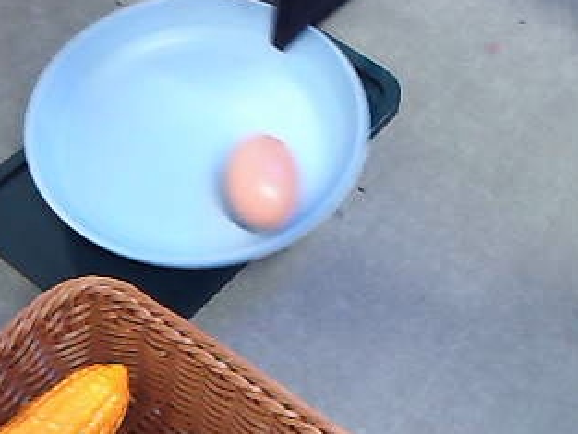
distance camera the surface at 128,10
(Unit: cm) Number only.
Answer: 61.3
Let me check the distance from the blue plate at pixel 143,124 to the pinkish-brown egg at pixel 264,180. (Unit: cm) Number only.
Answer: 11.6
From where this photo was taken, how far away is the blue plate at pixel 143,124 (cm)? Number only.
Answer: 59.4
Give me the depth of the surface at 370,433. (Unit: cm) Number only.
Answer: 46.0
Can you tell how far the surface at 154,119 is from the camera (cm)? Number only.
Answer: 59.6
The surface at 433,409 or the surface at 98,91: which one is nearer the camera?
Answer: surface at 433,409
